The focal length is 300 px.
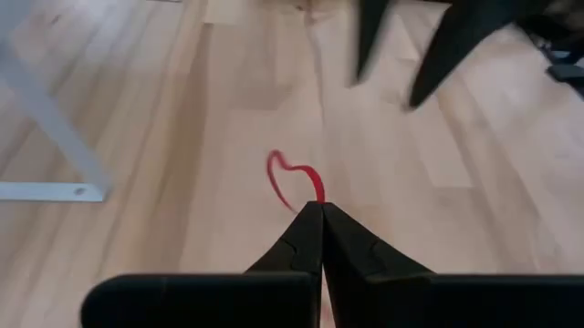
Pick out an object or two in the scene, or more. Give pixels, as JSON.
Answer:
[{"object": "thin red band", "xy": [297, 180]}]

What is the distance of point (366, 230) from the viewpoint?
81 mm

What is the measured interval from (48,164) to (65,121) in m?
0.098

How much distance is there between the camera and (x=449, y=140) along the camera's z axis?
0.972 feet

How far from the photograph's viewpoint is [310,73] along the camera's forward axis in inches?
13.21

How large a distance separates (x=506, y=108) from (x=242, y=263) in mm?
339

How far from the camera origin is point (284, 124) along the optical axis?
0.934 feet

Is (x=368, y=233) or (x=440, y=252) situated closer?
(x=368, y=233)

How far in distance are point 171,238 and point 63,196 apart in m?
0.089

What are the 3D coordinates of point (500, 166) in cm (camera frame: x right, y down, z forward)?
(20.0, 0.0, 28.4)

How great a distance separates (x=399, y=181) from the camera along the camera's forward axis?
26.0 centimetres

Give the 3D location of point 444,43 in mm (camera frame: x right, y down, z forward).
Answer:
(73, -60, 142)

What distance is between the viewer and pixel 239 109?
11.42 inches

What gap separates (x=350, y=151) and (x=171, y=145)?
0.161m

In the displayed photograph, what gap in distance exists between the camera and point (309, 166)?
25.9cm

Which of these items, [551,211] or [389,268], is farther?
[551,211]

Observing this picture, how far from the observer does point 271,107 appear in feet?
0.975

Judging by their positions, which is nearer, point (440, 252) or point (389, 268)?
point (389, 268)
